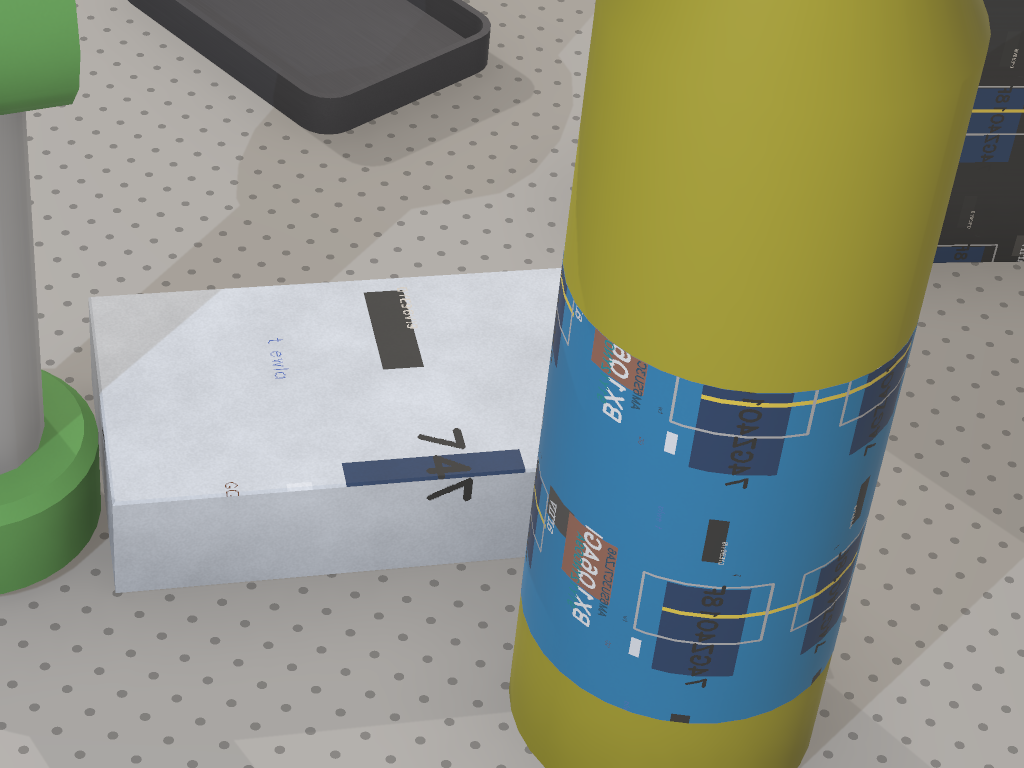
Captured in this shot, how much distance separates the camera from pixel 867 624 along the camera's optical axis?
701mm

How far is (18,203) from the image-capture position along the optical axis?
61.8cm

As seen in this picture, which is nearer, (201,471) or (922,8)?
(922,8)

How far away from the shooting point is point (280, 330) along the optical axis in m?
0.72

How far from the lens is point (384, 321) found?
28.78 inches

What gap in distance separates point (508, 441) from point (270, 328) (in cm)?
8.7

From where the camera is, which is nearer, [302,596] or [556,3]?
[302,596]

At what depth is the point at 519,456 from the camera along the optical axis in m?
0.69

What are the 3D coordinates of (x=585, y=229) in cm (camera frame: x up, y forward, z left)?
(3.6, 54.2, -1.7)

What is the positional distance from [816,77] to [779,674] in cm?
18.6

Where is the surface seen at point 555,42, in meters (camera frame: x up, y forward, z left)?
(0.136, 0.931, -0.017)

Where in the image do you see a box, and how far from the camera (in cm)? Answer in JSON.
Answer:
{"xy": [320, 425], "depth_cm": 69.2}

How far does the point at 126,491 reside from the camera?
2.177 feet

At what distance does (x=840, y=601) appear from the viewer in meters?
0.61

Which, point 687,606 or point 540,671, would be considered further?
point 540,671

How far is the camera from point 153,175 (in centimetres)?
84.1

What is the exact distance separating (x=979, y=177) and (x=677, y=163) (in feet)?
1.11

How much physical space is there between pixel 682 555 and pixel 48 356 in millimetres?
274
